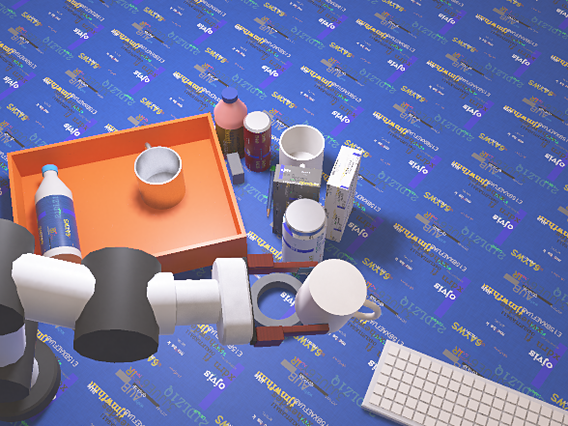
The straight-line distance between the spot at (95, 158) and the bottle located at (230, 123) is 0.30 meters.
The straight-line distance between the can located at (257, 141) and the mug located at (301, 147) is 0.13 meters.
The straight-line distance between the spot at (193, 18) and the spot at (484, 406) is 1.08 meters.
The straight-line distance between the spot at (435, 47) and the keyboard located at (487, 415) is 0.86 meters.
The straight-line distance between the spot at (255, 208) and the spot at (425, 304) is 0.37 meters.
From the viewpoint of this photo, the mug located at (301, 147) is 1.53 meters away.
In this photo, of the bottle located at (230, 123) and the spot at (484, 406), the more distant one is the bottle located at (230, 123).
